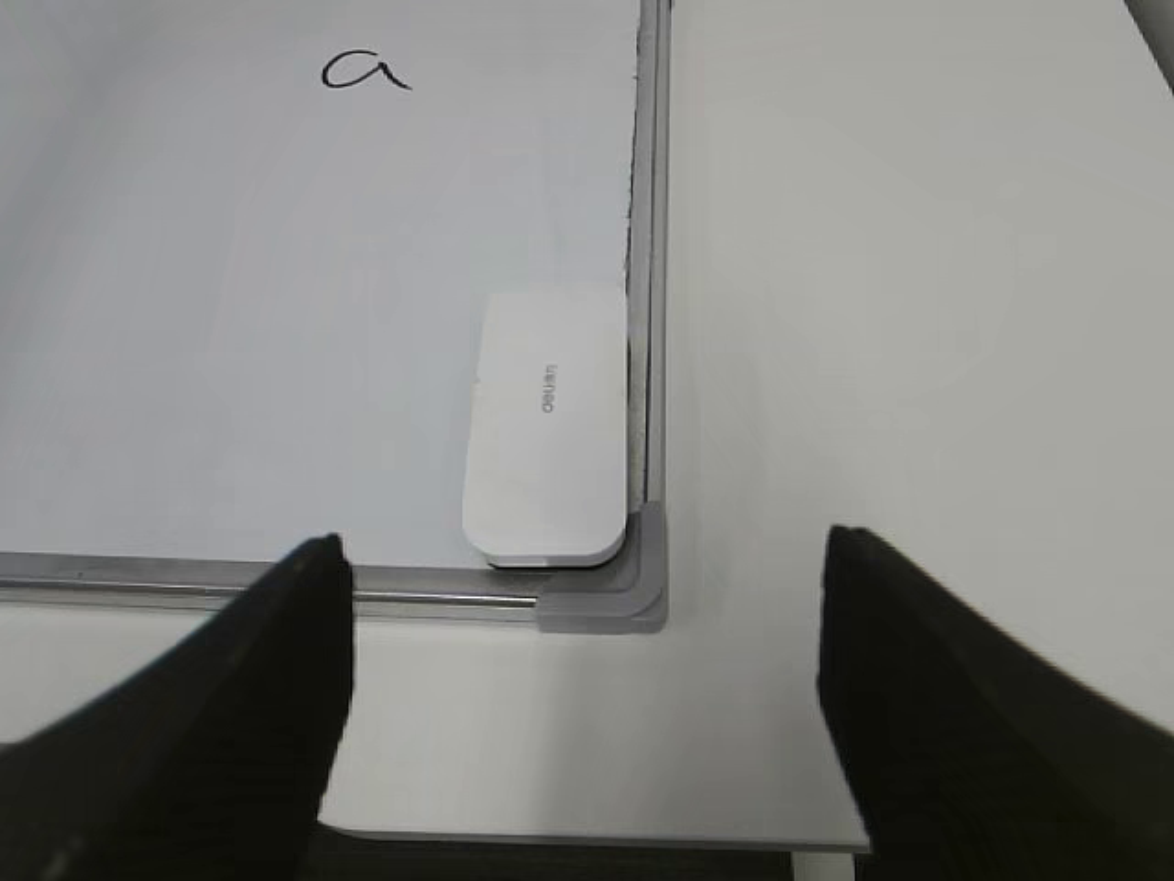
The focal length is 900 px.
Query: For a 12 centimetres opening, is the white eraser narrow enough? Return a boolean.
Result: true
Query: Quick one: depth of the white eraser, in cm? Round it. Write numbers in words.
Result: thirty-five centimetres
